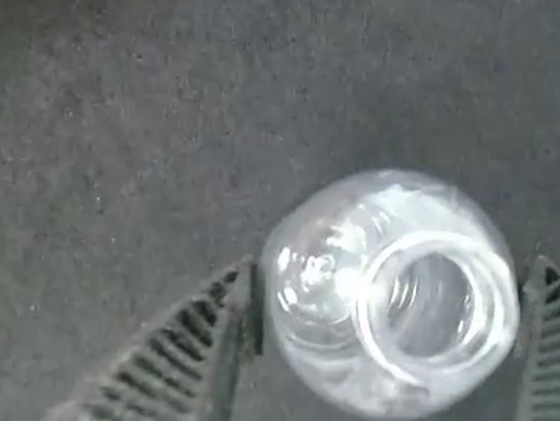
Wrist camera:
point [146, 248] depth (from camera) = 18.9 cm.
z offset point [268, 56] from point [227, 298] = 6.9 cm.
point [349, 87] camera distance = 19.1 cm.
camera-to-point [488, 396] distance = 18.3 cm.
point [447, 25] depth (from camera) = 19.1 cm.
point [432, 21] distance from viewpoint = 19.1 cm.
